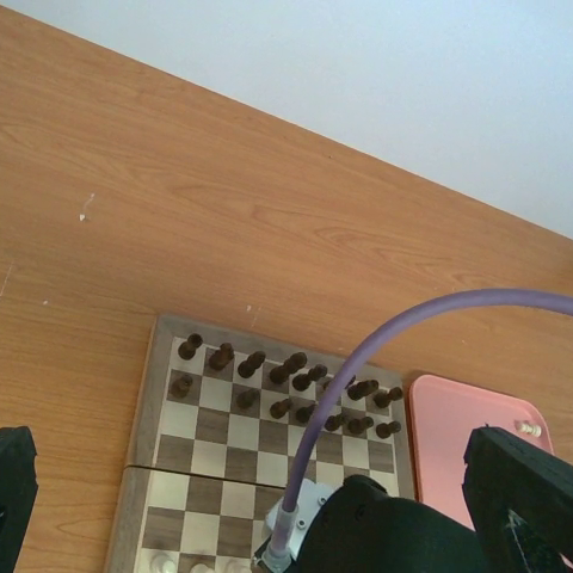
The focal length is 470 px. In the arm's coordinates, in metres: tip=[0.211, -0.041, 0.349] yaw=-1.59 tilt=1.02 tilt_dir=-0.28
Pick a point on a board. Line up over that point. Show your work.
Board: at (195, 442)
Where the gripper would land: (84, 534)
Offset right in the image ≈ 0.081 m
Offset up in the image ≈ 0.074 m
Image right, in the arm's axes = (cos(yaw), sin(yaw)) = (cos(-1.59), sin(-1.59)) = (-0.019, -1.000)
Image up, in the arm's axes = (-sin(yaw), cos(yaw)) = (1.000, -0.019)
Move = offset right × image right + offset up × image up = 0.081 × (-0.019, -1.000) + 0.074 × (1.000, -0.019) = (0.072, -0.082) m
Target = tip + move = (0.211, -0.041) + (0.072, -0.082) = (0.283, -0.123) m
Length of the move = √(0.072² + (-0.082)²) = 0.109 m
Lined up already (within 0.02 m)? 0.109 ≥ 0.02, so no
